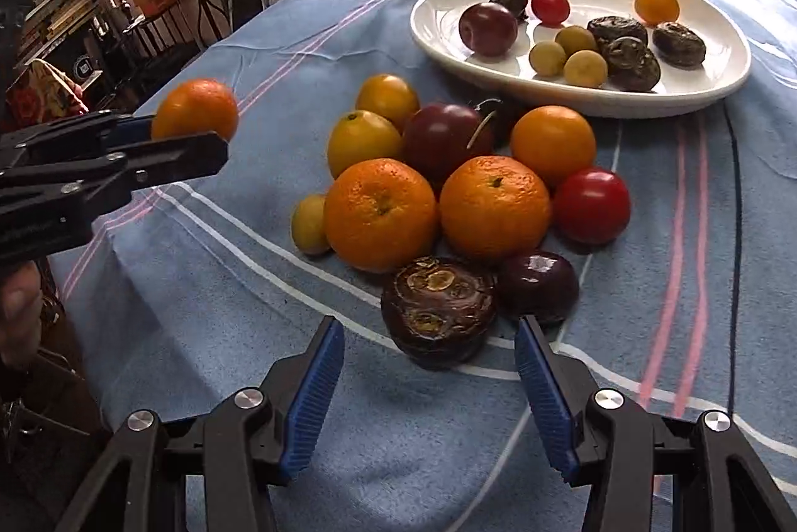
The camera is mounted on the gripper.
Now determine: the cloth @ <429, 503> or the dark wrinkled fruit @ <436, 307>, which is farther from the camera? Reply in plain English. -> As for the cloth @ <429, 503> and the dark wrinkled fruit @ <436, 307>, the farther away is the dark wrinkled fruit.
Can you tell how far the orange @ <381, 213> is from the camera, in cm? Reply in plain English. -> The orange @ <381, 213> sits 13.7cm from the camera.
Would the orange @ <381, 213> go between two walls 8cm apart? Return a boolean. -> True
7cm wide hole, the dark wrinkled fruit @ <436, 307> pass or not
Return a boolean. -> True
